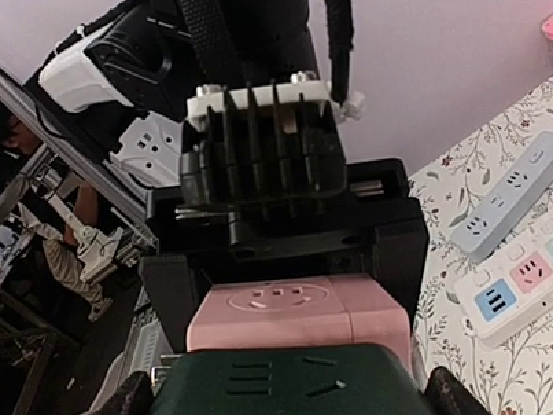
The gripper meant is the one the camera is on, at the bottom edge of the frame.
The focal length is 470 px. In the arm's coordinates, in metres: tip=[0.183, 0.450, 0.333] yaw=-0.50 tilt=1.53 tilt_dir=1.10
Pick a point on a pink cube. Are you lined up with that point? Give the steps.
Pink cube: pixel (321, 311)
Spot straight below the gripper: (290, 396)
Offset right in the picture ~ 0.006 m
Offset up in the picture ~ 0.028 m
Picture right, in the arm's axes = (cos(yaw), sin(yaw)) = (cos(-0.50), sin(-0.50)) = (0.878, -0.479)
Picture up, in the arm's axes = (-sin(yaw), cos(yaw)) = (0.479, 0.878)
Move = offset right * picture right + offset up * picture up = 0.006 * (0.878, -0.479) + 0.028 * (0.479, 0.878) = (0.019, 0.022) m
New position = tip + move = (0.183, 0.450) + (0.019, 0.022) = (0.202, 0.472) m
Distance to move = sqrt(0.019**2 + 0.022**2) = 0.029 m
Lined up (within 0.02 m)? 0.029 >= 0.02, so no
